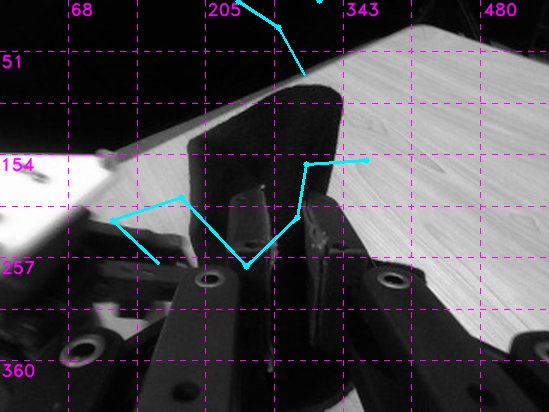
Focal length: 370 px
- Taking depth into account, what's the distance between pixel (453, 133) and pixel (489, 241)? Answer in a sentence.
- A straight line from pixel (453, 133) to pixel (489, 241) would be 0.131 m long.
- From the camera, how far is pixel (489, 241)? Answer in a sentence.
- The distance from the camera to pixel (489, 241) is 0.292 m.
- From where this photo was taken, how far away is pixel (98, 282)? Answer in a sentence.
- Looking through the camera, pixel (98, 282) is about 0.167 m away.
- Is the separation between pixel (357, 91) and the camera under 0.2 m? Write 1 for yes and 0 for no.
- 0
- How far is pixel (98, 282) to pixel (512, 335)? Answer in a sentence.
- Between pixel (98, 282) and pixel (512, 335), the distance is 0.246 m.
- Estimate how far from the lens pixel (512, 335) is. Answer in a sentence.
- The estimated depth of pixel (512, 335) from the camera is 0.244 m.
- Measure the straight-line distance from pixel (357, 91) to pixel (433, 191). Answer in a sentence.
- The segment joining pixel (357, 91) and pixel (433, 191) has a length of 0.177 m.
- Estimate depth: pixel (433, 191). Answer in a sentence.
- The distance between the camera and pixel (433, 191) comes out to 0.332 m.
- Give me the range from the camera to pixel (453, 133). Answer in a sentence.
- Pixel (453, 133) lies at roughly 0.378 m from the camera.
